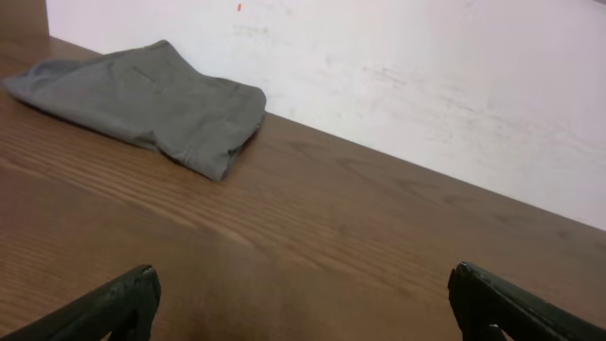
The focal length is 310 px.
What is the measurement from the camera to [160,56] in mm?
515

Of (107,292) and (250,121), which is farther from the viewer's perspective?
(250,121)

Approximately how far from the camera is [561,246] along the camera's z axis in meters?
0.538

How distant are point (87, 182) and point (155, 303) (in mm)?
290

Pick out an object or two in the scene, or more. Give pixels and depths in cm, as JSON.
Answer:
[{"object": "white wall", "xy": [426, 86], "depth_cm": 54.9}]

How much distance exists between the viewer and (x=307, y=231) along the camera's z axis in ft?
1.199

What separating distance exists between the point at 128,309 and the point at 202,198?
0.285 m

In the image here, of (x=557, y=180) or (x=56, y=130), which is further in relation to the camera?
(x=557, y=180)

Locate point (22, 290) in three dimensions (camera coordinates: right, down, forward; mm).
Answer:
(-204, 86, 220)

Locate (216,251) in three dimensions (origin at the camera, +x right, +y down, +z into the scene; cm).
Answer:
(-8.7, 7.9, 30.1)

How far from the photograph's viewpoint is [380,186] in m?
0.508

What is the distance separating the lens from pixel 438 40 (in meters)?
0.509

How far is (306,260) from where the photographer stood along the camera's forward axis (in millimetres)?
328

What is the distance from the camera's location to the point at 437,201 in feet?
1.732

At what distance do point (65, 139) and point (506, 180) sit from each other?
746 millimetres

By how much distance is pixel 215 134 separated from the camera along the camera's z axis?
41.8cm

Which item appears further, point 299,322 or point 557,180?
point 557,180

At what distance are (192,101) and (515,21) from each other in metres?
0.526
